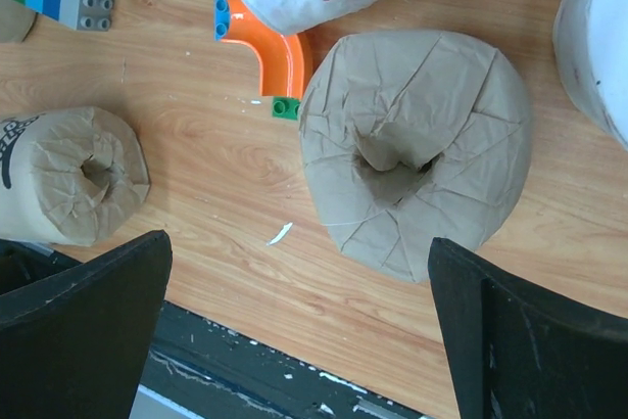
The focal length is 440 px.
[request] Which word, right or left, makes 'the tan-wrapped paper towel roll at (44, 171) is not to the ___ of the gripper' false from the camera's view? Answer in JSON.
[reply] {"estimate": "left"}
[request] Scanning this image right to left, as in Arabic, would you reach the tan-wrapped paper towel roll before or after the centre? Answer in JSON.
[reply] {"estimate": "after"}
